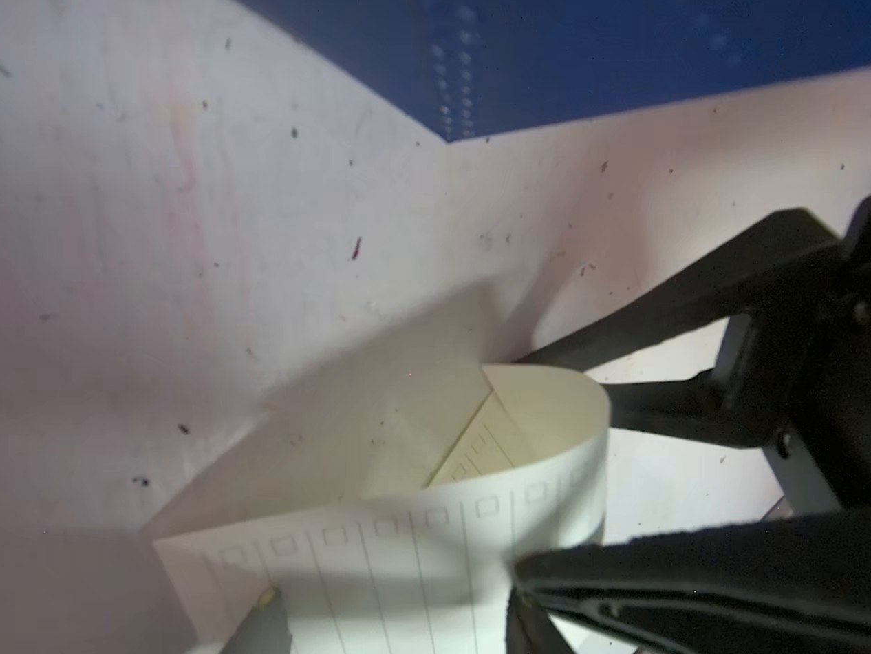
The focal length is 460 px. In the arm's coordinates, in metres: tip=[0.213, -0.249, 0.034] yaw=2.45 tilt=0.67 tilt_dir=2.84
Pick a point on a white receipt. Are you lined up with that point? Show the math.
White receipt: pixel (386, 573)
Going straight down, the gripper lands at: (366, 589)
Offset right in the image ~ 0.004 m
Offset up in the image ~ 0.002 m
Image right, in the arm's axes = (cos(yaw), sin(yaw)) = (cos(2.45), sin(2.45)) = (-0.770, 0.638)
Image up, in the arm's axes = (-sin(yaw), cos(yaw)) = (-0.638, -0.770)
Move = offset right * image right + offset up * image up = 0.004 * (-0.770, 0.638) + 0.002 * (-0.638, -0.770) = (-0.004, 0.001) m
Goal = tip + move = (0.213, -0.249) + (-0.004, 0.001) = (0.209, -0.248) m
Distance to move = sqrt((-0.004)**2 + 0.001**2) = 0.004 m
Lined up (within 0.02 m)? 0.004 < 0.02, so yes
